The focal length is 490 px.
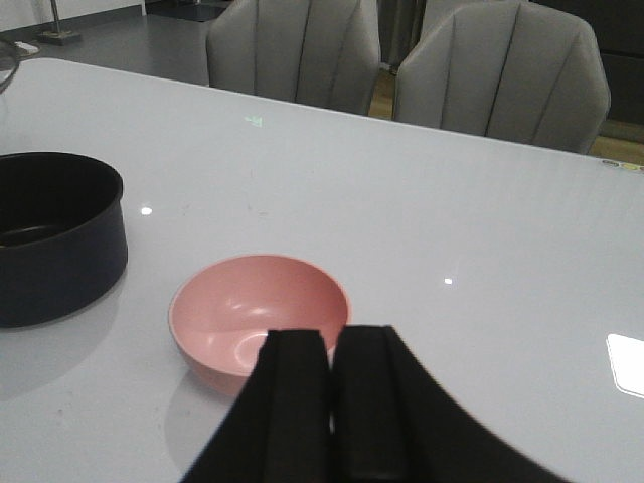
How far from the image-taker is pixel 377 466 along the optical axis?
77 millimetres

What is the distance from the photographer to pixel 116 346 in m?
0.410

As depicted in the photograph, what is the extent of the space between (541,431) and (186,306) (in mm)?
284

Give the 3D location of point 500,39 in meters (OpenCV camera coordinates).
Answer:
(0.450, -0.470, 1.234)

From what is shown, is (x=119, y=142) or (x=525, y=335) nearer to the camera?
(x=525, y=335)

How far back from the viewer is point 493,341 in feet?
1.476

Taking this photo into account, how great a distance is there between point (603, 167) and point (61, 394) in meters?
0.801

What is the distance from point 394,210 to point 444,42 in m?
0.766

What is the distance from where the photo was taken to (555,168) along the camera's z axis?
78.3 cm

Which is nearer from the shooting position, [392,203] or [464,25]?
[392,203]

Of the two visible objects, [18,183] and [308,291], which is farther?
[18,183]

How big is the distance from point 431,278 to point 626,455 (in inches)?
8.75

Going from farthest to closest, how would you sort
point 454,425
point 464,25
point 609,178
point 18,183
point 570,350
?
point 464,25
point 609,178
point 18,183
point 570,350
point 454,425

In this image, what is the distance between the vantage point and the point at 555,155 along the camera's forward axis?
825 mm

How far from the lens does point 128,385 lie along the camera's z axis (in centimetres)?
37.8

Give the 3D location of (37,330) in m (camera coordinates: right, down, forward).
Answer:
(-0.235, 0.084, 0.418)

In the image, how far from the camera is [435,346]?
438 millimetres

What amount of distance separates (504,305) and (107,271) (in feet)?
1.247

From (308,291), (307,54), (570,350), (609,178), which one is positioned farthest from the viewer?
(307,54)

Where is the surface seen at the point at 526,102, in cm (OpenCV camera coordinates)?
(51.3, -31.5, 123.0)

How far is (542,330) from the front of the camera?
46.8 centimetres

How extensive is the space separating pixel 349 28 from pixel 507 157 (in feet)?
2.254

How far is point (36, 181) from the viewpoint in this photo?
51.3 centimetres
